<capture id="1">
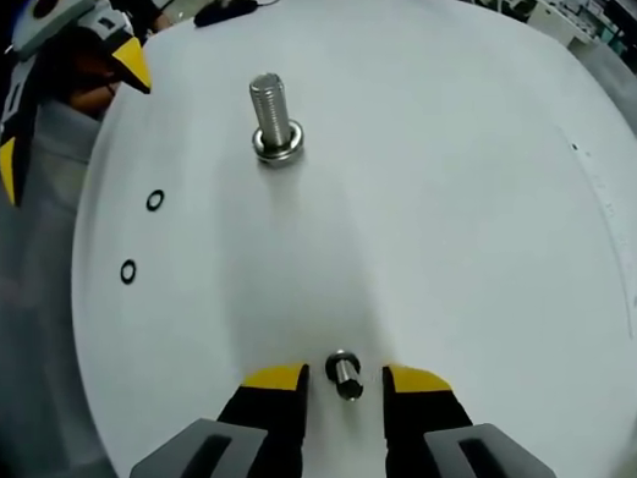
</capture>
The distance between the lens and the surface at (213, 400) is 13.1 centimeters.
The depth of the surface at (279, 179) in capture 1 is 17.7 centimeters.
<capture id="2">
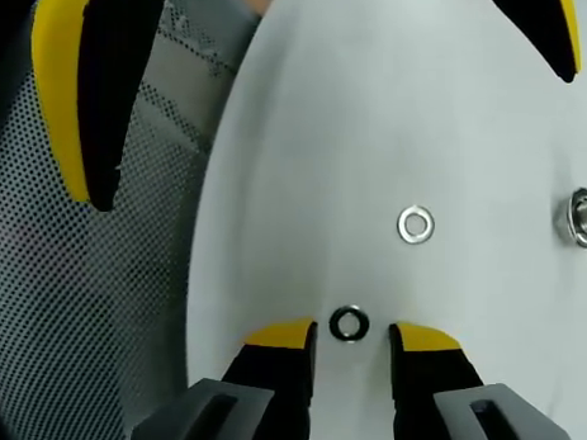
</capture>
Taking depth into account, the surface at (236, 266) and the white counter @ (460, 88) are 17.5 centimeters apart.
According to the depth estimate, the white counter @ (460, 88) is 13.2 centimeters from the camera.
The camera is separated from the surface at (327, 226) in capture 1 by 16.4 centimeters.
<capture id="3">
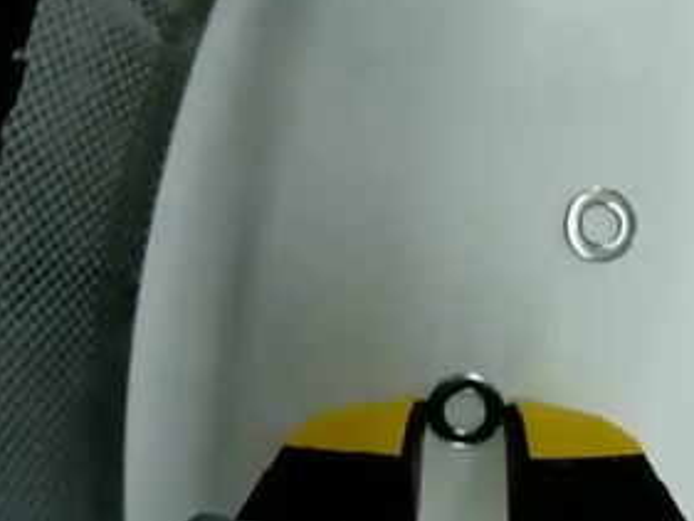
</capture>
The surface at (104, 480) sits 16.3 centimeters from the camera.
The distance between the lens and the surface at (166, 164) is 14.8 centimeters.
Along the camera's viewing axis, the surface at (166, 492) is 14.1 centimeters out.
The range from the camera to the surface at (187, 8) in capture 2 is 14.3 centimeters.
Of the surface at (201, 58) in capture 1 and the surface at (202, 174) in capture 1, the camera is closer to the surface at (202, 174) in capture 1.
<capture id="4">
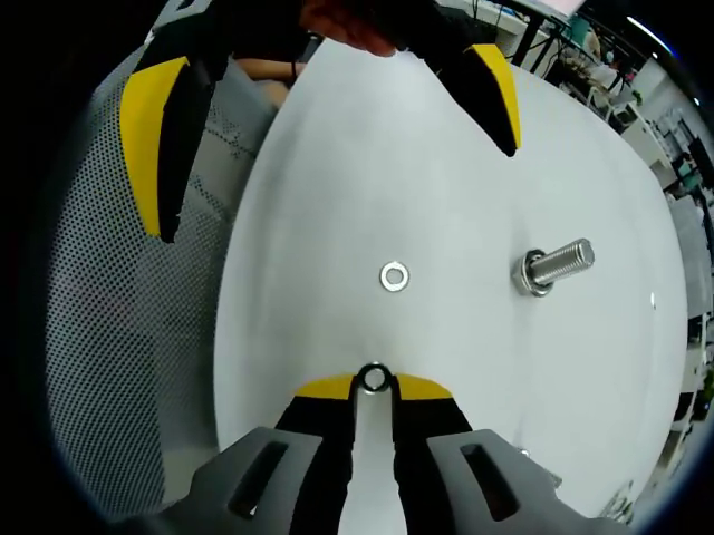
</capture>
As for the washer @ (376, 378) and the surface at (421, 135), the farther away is the surface at (421, 135).
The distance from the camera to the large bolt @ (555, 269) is 11.6 centimeters.
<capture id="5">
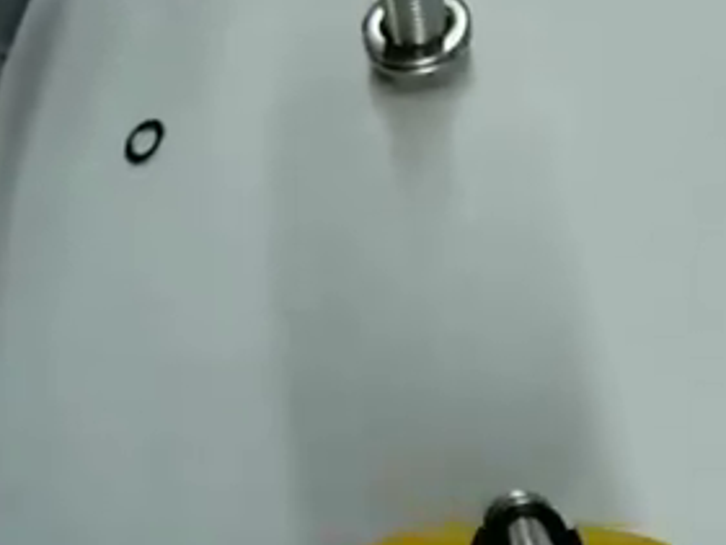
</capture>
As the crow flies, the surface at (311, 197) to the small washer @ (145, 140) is 7.8 centimeters.
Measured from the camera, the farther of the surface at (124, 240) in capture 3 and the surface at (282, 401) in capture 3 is the surface at (124, 240) in capture 3.
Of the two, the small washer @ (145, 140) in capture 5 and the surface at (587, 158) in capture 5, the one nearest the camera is the surface at (587, 158) in capture 5.
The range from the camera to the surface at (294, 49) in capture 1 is 23.8 centimeters.
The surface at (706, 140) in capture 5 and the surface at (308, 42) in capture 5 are 14.6 centimeters apart.
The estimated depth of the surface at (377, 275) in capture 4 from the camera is 15.3 centimeters.
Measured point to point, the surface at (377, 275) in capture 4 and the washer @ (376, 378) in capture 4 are 6.5 centimeters apart.
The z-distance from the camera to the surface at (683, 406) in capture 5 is 12.9 centimeters.
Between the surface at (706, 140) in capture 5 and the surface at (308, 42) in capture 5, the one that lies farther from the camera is the surface at (308, 42) in capture 5.
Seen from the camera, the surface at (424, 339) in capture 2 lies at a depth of 7.8 centimeters.
